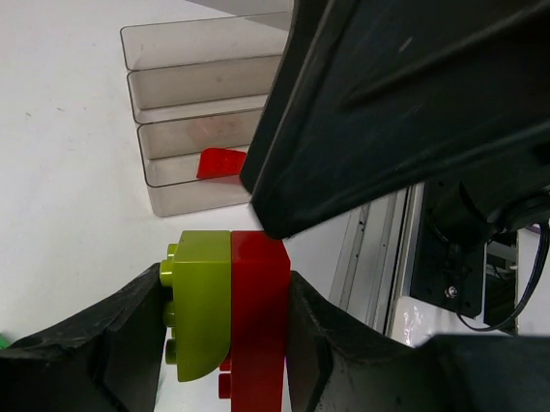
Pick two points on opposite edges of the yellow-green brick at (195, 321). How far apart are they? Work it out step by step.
True size: about 5.3 cm
Endpoints: (195, 231), (195, 378)
Apparent size = 378 - 231 = 147 px
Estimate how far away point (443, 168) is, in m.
0.083
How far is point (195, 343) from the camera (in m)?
0.128
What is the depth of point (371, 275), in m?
0.411
